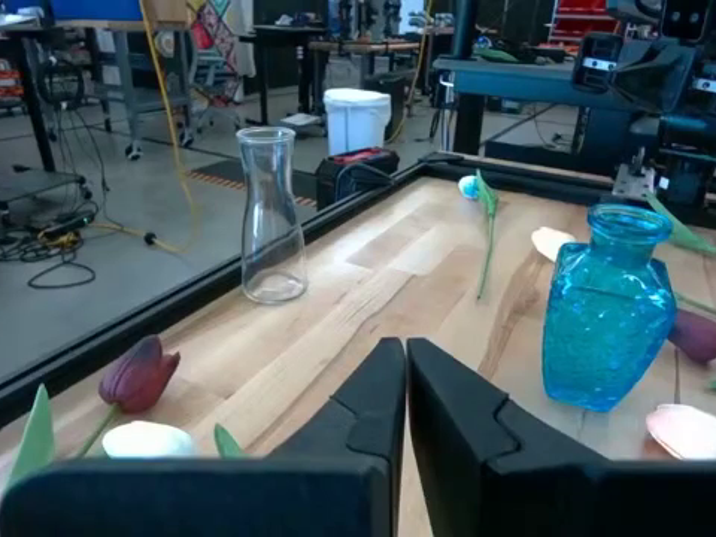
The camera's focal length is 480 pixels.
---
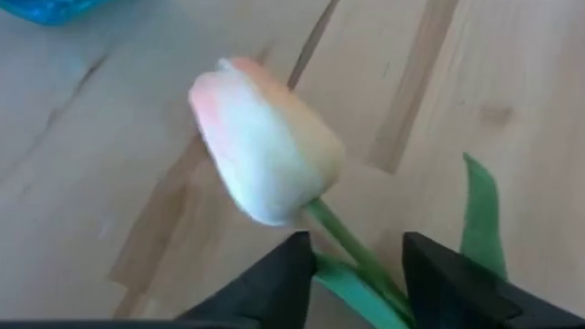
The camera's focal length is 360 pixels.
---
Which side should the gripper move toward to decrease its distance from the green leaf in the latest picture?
Right

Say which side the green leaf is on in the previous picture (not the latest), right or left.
Left

